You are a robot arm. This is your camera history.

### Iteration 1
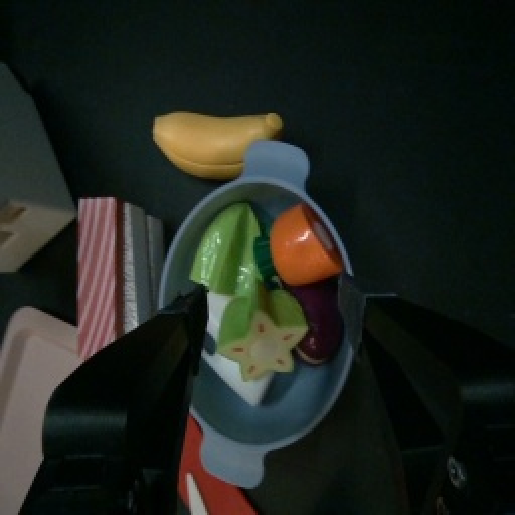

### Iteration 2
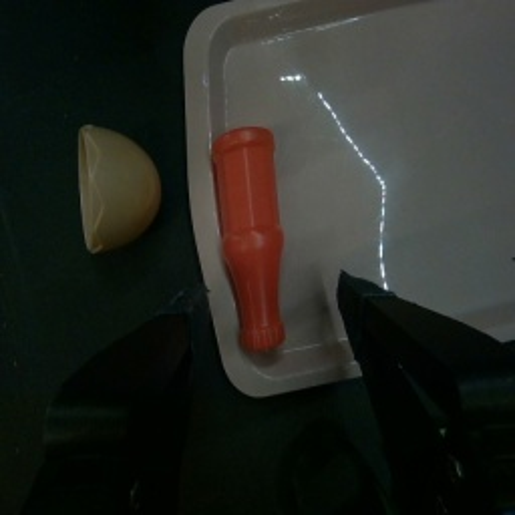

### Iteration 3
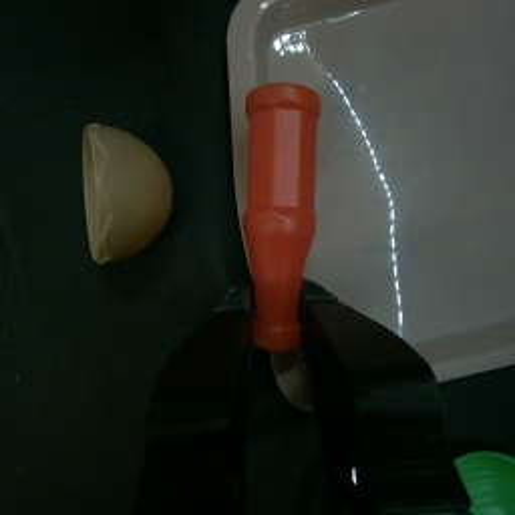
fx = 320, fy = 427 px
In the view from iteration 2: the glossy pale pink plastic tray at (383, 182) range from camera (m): 0.170
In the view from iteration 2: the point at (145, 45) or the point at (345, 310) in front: point at (345, 310)
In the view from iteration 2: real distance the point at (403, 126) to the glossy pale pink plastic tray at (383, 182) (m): 0.026
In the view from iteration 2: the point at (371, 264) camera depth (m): 0.168
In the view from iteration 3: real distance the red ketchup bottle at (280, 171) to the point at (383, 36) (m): 0.091
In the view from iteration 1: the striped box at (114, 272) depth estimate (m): 0.187
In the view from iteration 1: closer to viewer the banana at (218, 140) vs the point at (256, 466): point at (256, 466)
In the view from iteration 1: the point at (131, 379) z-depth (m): 0.078
